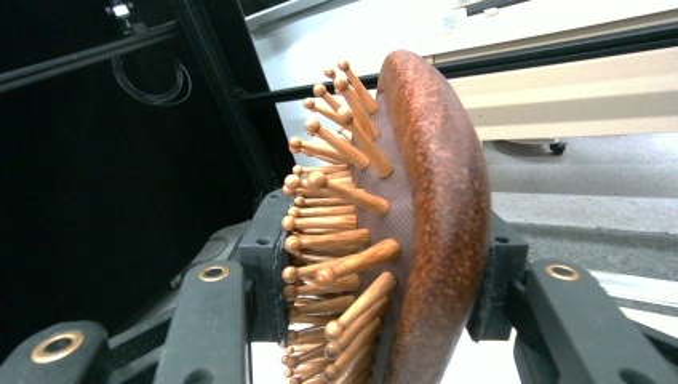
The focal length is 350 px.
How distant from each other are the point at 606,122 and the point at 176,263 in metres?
1.645

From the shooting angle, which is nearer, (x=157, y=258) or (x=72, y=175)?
(x=72, y=175)

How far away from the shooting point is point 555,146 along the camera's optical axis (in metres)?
1.630

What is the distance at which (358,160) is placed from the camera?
93 millimetres

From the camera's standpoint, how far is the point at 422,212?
0.216 feet

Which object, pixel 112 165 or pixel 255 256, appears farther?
pixel 112 165

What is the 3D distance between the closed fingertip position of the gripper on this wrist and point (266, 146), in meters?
1.436

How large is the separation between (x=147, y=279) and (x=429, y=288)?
152.7 cm

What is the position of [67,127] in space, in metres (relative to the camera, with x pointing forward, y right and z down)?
(1.085, -0.850, -0.203)

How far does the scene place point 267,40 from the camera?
4.858 feet

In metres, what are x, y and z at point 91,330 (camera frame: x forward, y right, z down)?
(0.060, -0.043, 0.024)

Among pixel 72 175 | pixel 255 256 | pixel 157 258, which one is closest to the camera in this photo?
pixel 255 256

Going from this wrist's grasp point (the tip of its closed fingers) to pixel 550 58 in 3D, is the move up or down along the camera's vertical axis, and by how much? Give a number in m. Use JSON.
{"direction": "up", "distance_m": 0.311}

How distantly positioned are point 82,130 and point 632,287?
1.714m

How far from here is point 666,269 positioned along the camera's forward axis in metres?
1.007

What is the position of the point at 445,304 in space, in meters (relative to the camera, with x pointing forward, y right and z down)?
(0.064, 0.020, 0.021)

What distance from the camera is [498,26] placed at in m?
1.028

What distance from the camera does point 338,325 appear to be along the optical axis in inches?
2.91

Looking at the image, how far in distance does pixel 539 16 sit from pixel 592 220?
28.88 inches

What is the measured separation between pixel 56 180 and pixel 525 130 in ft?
5.107

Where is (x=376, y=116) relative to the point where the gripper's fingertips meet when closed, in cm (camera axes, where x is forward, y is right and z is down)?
(-1.8, 0.2, -2.7)

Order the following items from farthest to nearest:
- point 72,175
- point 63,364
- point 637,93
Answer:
point 72,175, point 637,93, point 63,364

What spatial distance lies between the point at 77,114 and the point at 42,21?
0.875ft

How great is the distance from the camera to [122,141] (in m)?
1.216

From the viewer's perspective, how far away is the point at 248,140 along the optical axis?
56.92 inches

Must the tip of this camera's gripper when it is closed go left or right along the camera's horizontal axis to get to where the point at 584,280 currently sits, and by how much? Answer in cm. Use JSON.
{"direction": "right", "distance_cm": 4.2}

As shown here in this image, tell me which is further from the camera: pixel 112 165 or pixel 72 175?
pixel 112 165
